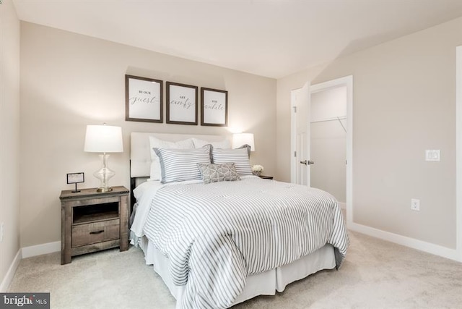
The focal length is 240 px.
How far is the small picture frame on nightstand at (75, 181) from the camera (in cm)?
268.0
